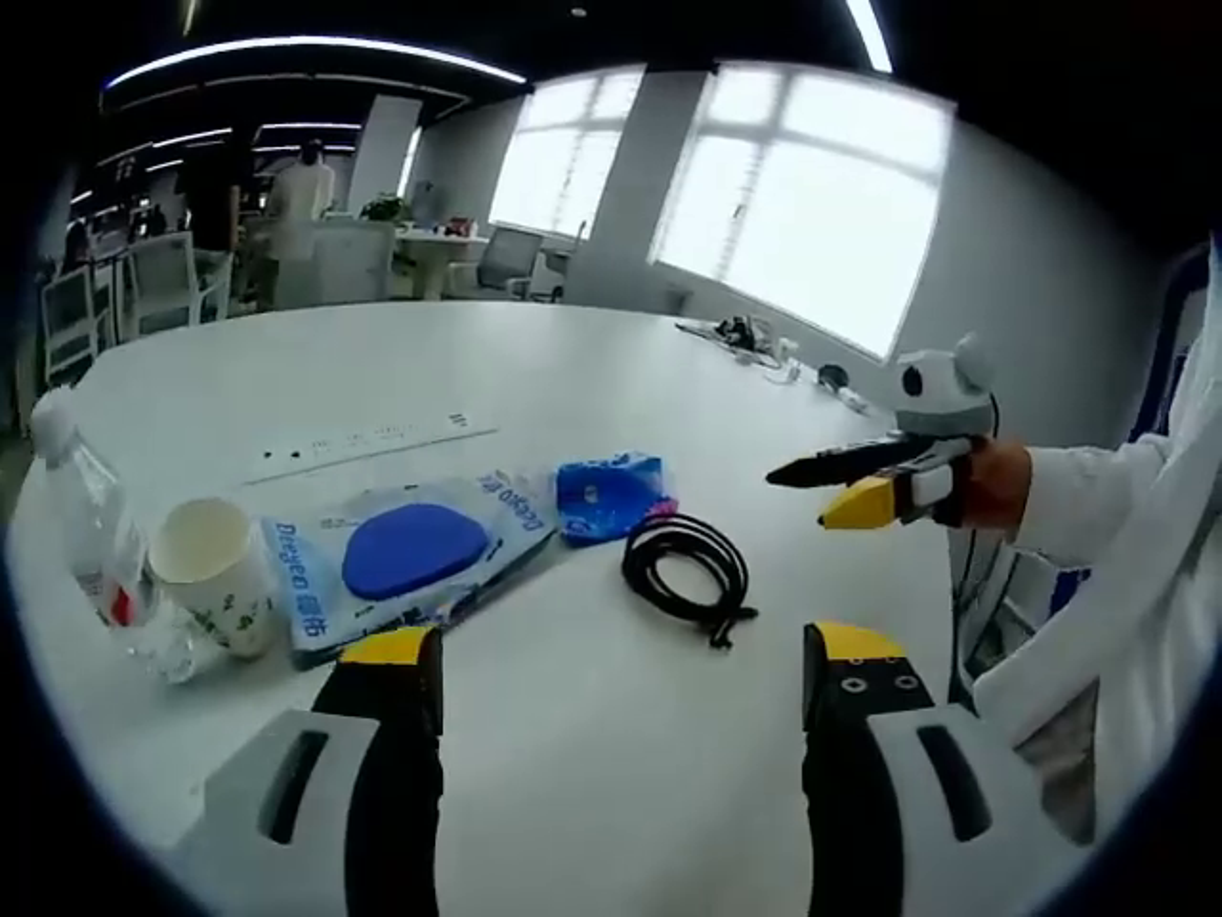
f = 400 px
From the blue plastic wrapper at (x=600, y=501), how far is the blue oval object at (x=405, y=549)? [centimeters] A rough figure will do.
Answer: 18 cm.
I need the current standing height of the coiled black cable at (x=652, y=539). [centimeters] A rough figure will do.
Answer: 2 cm.
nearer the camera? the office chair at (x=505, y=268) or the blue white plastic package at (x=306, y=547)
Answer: The blue white plastic package.
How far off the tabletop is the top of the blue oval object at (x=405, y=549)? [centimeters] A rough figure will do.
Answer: 2 cm.
